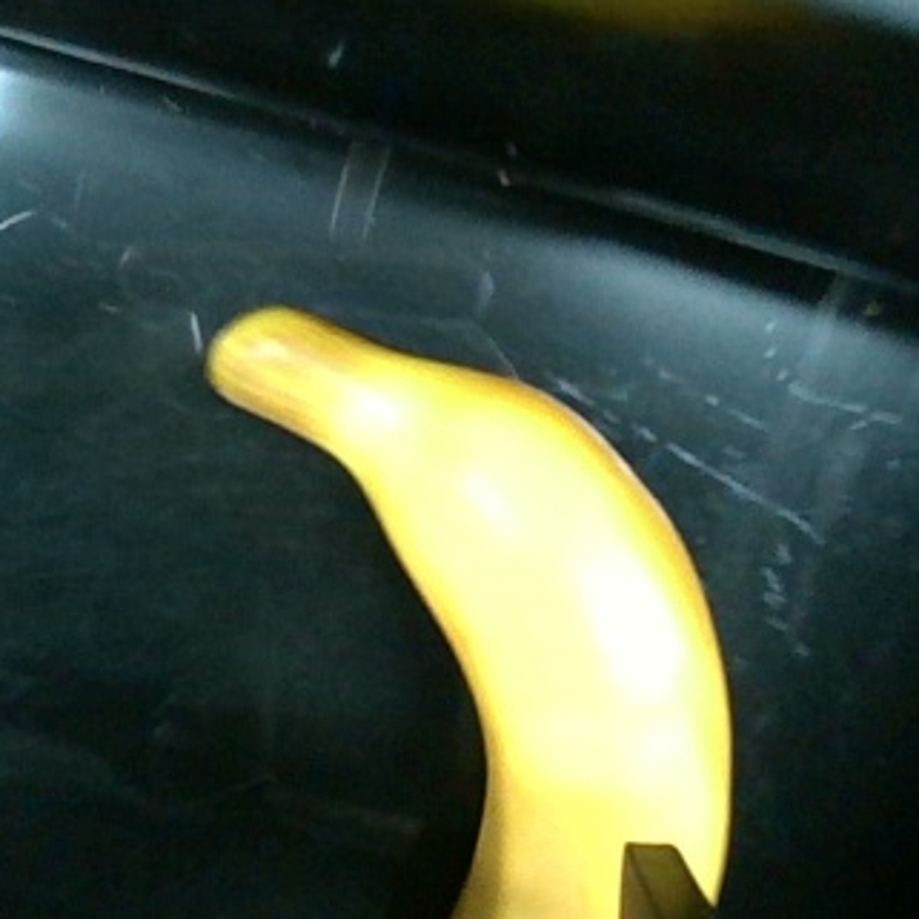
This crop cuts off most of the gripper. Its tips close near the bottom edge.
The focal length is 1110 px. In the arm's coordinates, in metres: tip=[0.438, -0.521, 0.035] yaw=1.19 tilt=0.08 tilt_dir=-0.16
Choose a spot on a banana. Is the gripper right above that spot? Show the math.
Banana: at (542, 731)
Where the gripper would land: (299, 805)
Gap right in the picture ≈ 0.036 m
Gap up in the picture ≈ 0.027 m
Picture right, in the arm's axes = (cos(yaw), sin(yaw)) = (cos(1.19), sin(1.19)) = (0.372, 0.928)
Picture up, in the arm's axes = (-sin(yaw), cos(yaw)) = (-0.928, 0.372)
Move = gap right · picture right + gap up · picture up = 0.036 · (0.372, 0.928) + 0.027 · (-0.928, 0.372) = (-0.012, 0.043) m
Goal = tip + move = (0.438, -0.521) + (-0.012, 0.043) = (0.426, -0.478) m
Length of the move = √((-0.012)² + 0.043²) = 0.045 m
Lined up (within 0.02 m)? 0.045 ≥ 0.02, so no
